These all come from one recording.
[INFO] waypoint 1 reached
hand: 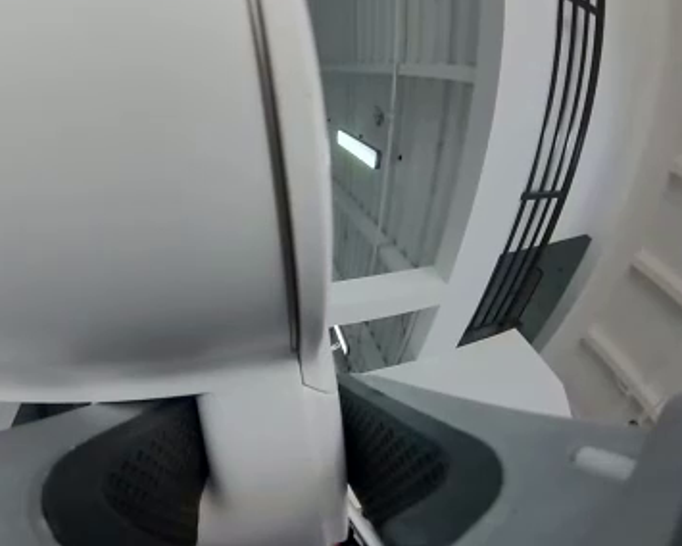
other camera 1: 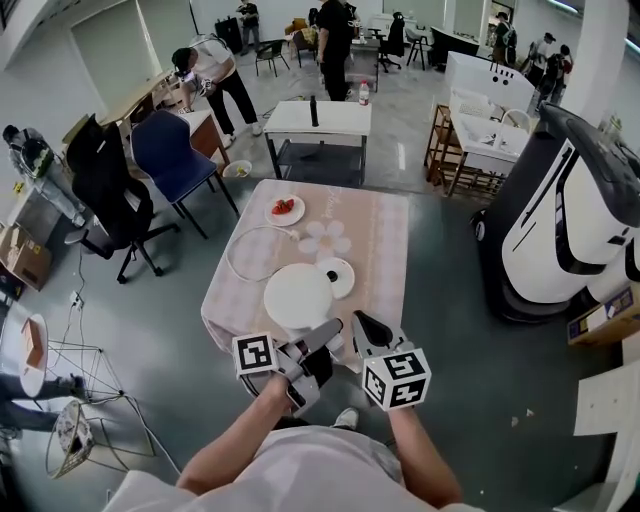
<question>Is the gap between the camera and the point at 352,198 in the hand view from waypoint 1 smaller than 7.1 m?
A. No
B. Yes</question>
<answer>B. Yes</answer>
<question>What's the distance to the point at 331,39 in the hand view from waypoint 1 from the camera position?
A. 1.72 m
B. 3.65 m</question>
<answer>B. 3.65 m</answer>
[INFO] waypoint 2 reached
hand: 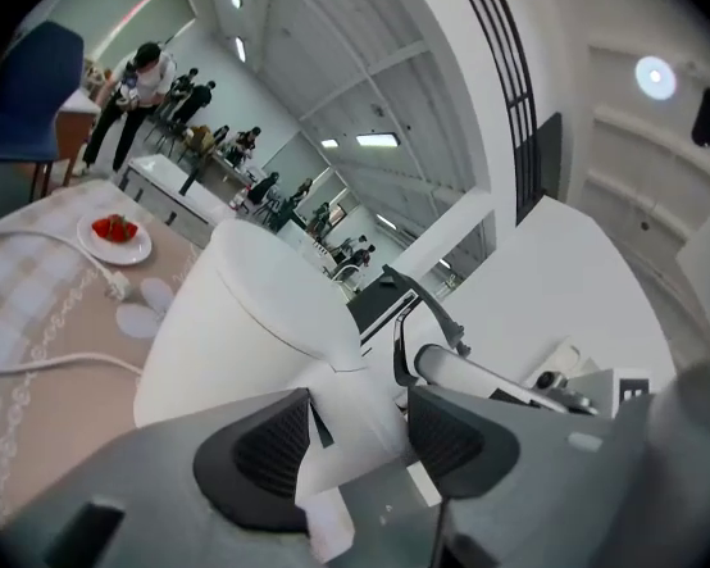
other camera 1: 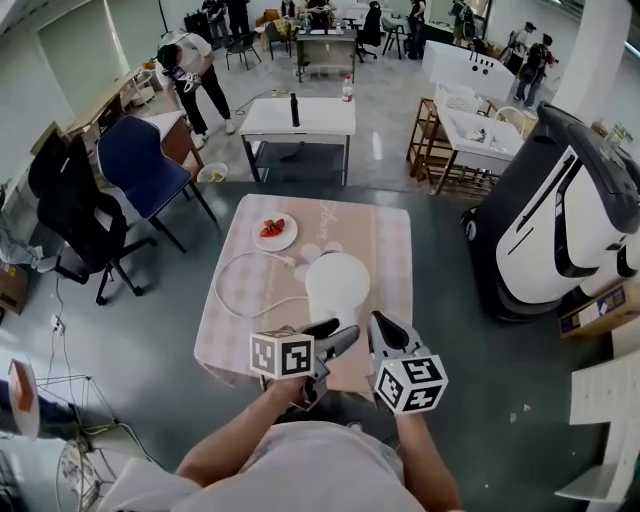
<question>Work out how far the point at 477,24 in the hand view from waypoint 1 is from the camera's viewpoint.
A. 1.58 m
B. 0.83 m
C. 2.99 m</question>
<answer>A. 1.58 m</answer>
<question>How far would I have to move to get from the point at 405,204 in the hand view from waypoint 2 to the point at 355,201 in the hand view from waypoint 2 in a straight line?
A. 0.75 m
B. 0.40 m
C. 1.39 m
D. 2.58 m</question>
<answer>C. 1.39 m</answer>
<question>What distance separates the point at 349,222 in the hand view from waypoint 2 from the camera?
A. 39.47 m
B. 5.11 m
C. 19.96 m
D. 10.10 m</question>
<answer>B. 5.11 m</answer>
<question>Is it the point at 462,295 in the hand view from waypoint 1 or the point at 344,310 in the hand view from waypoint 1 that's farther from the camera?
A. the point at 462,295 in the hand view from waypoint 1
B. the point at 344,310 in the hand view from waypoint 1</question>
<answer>A. the point at 462,295 in the hand view from waypoint 1</answer>
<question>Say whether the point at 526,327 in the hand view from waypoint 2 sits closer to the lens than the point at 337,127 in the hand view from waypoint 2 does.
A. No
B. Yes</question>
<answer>B. Yes</answer>
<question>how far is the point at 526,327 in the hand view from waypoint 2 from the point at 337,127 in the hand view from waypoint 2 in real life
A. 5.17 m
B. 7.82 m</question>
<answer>A. 5.17 m</answer>
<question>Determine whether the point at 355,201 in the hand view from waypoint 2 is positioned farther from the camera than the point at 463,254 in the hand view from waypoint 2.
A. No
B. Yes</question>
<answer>B. Yes</answer>
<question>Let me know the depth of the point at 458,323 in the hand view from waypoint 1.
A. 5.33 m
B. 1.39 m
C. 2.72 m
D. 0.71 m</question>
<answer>C. 2.72 m</answer>
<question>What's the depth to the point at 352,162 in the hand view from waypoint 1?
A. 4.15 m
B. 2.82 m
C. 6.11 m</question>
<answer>A. 4.15 m</answer>
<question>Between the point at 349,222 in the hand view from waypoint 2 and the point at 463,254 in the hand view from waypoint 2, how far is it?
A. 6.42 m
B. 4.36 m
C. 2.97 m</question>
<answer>C. 2.97 m</answer>
